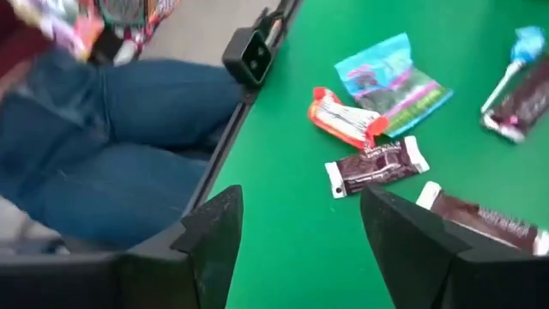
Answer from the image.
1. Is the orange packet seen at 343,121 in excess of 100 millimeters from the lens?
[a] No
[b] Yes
[b] Yes
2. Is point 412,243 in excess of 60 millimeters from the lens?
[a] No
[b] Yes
[b] Yes
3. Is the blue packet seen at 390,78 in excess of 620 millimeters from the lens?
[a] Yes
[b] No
[b] No
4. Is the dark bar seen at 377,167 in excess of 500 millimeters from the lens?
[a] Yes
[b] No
[b] No
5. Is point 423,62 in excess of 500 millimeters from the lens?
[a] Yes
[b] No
[b] No
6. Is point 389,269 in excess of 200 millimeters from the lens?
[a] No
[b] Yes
[a] No
